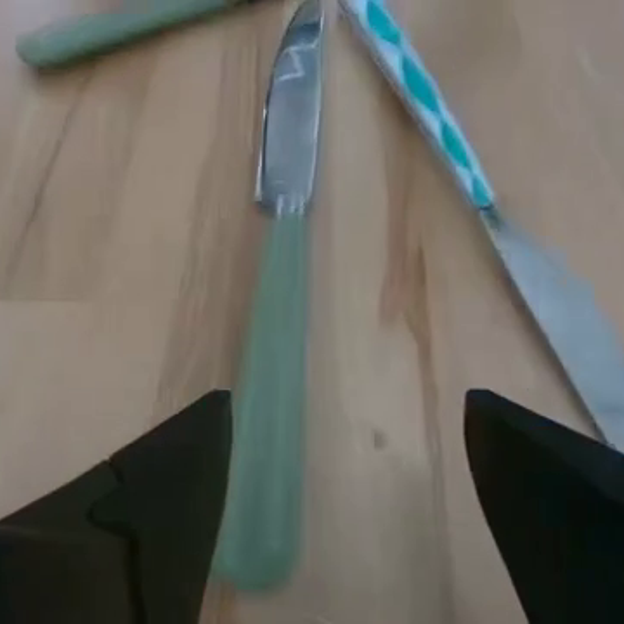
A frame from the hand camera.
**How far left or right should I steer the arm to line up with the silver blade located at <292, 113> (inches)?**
0.4 inches to the left.

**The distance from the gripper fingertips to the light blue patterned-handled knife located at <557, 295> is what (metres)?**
Approx. 0.081 metres.

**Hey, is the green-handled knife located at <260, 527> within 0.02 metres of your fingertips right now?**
No.

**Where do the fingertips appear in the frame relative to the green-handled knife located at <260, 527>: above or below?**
Above.

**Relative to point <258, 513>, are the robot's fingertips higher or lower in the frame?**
Higher.

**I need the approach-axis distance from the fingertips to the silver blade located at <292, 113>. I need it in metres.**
Approx. 0.107 metres.

